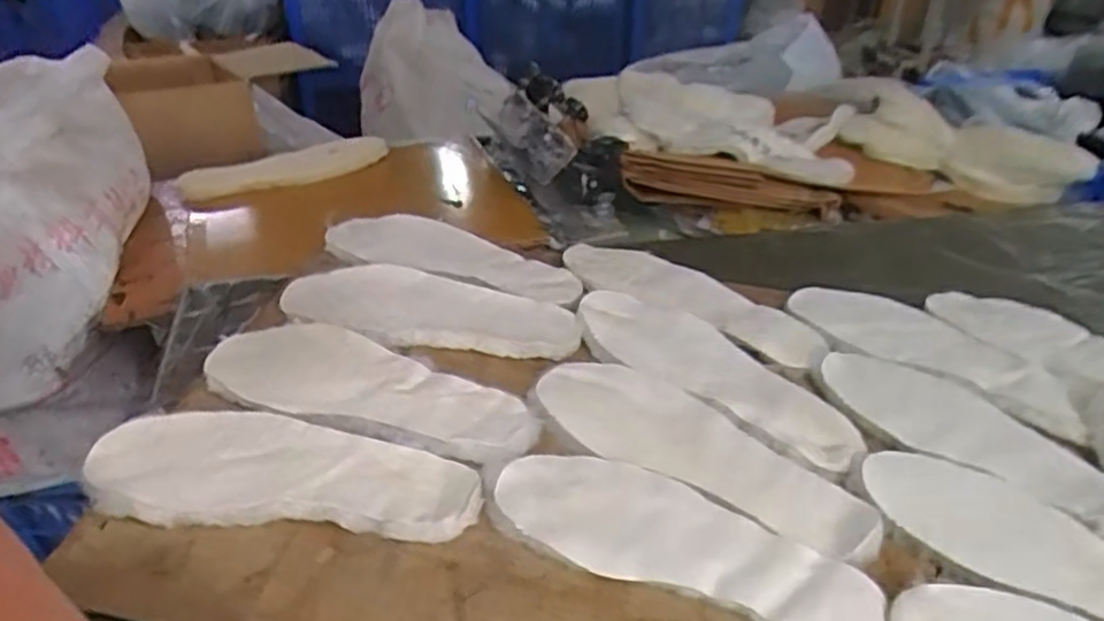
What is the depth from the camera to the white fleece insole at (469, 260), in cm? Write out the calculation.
Opposite edges: (326, 231), (583, 285)
Actual size across the view: about 27.3 cm
Apparent size = sqrt((583 - 326)^2 + (285 - 231)^2) = 263 px
Focal length: about 720 px
Depth = focal length * actual size / apparent size = 720 * 27.3 / 263 = 74.7 cm
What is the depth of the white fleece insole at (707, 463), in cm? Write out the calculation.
Opposite edges: (539, 379), (883, 529)
Actual size across the view: about 29.3 cm
Apparent size = sqrt((883 - 539)^2 + (529 - 379)^2) = 375 px
Depth = focal length * actual size / apparent size = 720 * 29.3 / 375 = 56.3 cm
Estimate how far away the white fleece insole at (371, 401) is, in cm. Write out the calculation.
Opposite edges: (210, 352), (539, 436)
Actual size across the view: about 27.9 cm
Apparent size = sqrt((539 - 210)^2 + (436 - 352)^2) = 340 px
Depth = focal length * actual size / apparent size = 720 * 27.9 / 340 = 59.1 cm
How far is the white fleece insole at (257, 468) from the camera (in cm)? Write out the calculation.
Opposite edges: (82, 466), (483, 491)
Actual size across the view: about 28.7 cm
Apparent size = sqrt((483 - 82)^2 + (491 - 466)^2) = 402 px
Depth = focal length * actual size / apparent size = 720 * 28.7 / 402 = 51.4 cm
